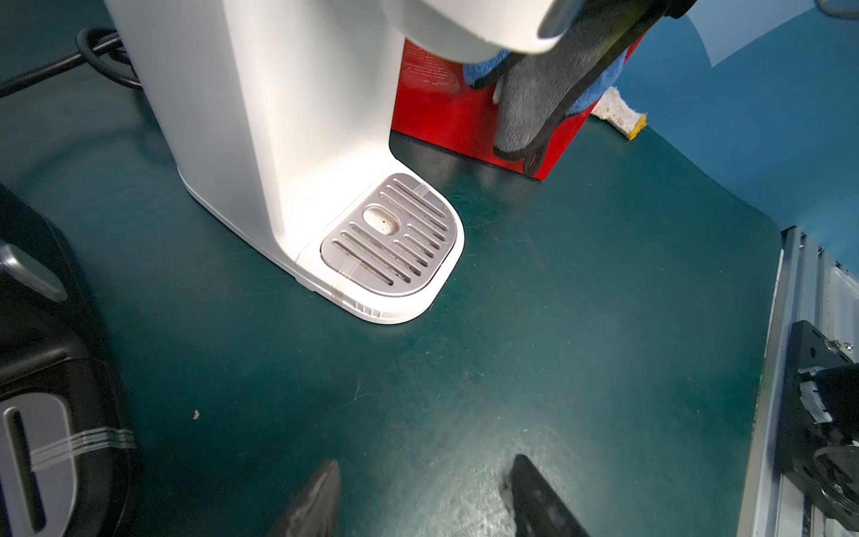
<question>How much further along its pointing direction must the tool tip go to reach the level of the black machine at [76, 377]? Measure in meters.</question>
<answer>0.035m</answer>
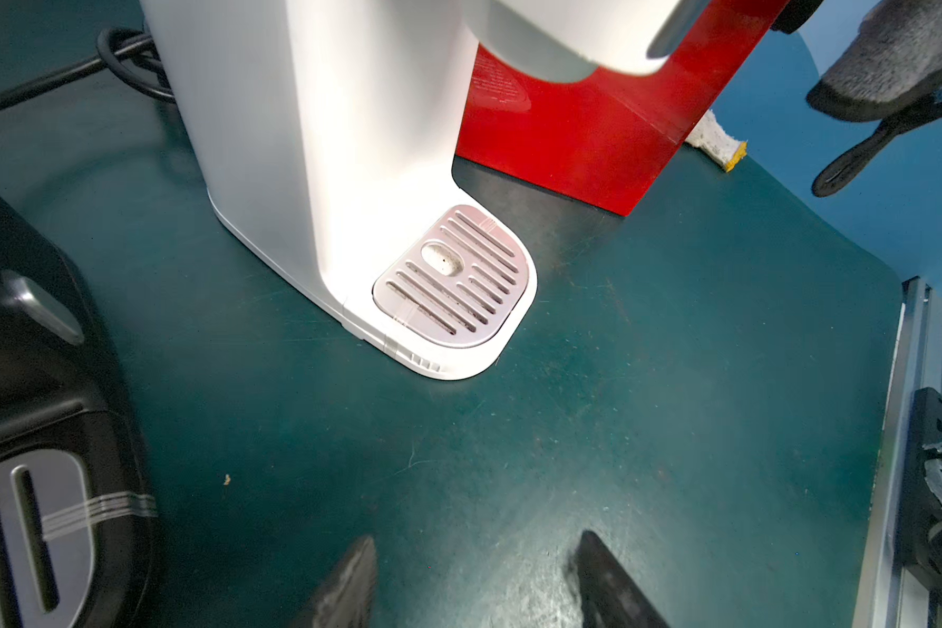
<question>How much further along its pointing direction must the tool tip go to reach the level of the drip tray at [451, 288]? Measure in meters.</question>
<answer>0.122m</answer>
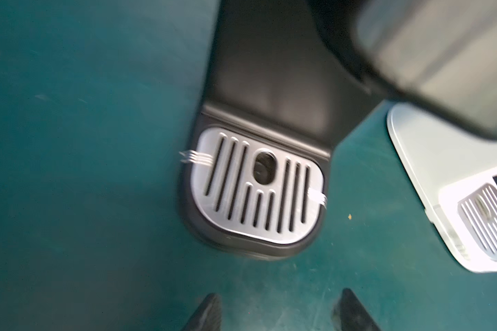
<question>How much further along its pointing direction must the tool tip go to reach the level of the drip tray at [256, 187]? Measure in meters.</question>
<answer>0.079m</answer>
